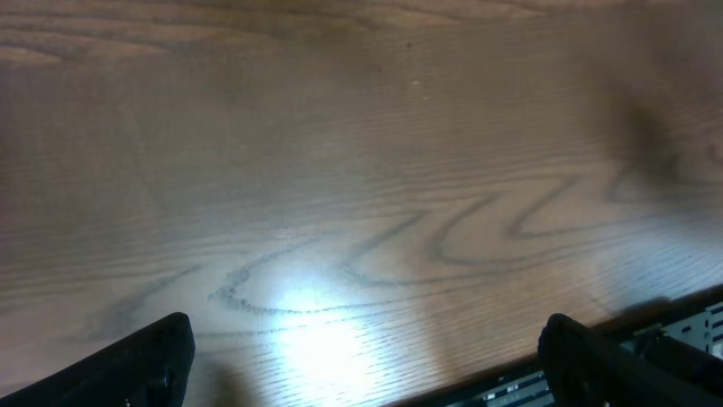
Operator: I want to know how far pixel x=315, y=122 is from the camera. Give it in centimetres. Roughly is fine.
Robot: It's about 34 cm away.
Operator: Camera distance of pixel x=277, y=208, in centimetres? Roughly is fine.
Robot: Depth: 34 cm.
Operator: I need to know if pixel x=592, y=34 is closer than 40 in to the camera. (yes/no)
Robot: Yes.
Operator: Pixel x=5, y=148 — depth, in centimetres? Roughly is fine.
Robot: 28 cm from the camera.
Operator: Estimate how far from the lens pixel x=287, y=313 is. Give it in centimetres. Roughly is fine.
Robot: I'd estimate 35 cm.
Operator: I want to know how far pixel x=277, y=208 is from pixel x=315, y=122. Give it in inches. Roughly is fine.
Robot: About 3 in, straight-line.
